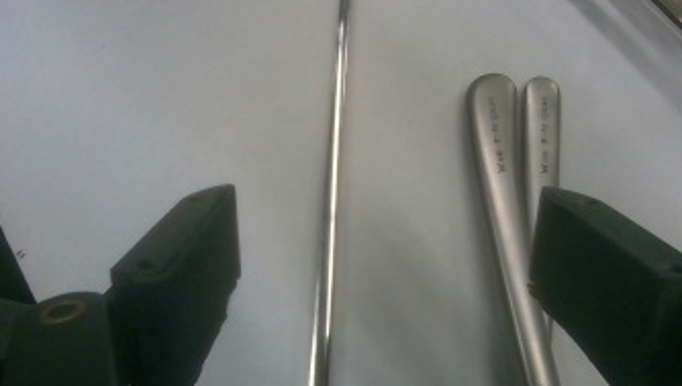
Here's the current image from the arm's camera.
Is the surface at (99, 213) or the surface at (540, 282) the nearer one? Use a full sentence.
For the surface at (99, 213) versus the surface at (540, 282), closer to the camera is the surface at (540, 282).
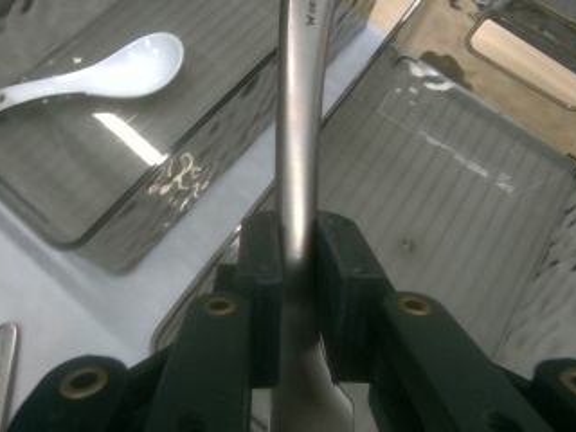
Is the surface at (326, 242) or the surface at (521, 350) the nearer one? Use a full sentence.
For the surface at (326, 242) versus the surface at (521, 350), closer to the camera is the surface at (326, 242).
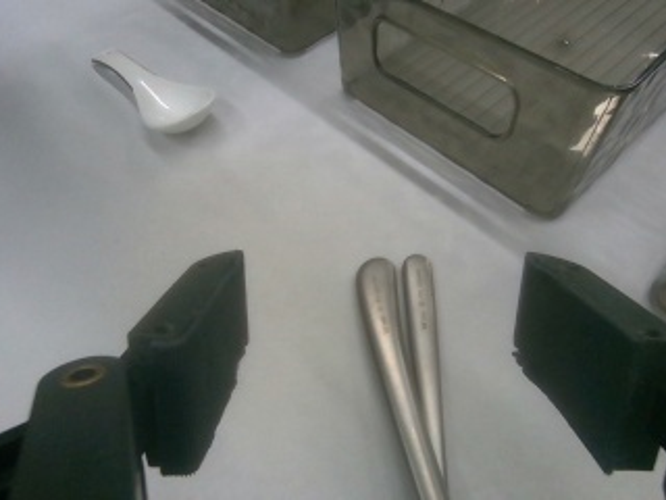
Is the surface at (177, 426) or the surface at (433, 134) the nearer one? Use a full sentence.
For the surface at (177, 426) versus the surface at (433, 134), closer to the camera is the surface at (177, 426).
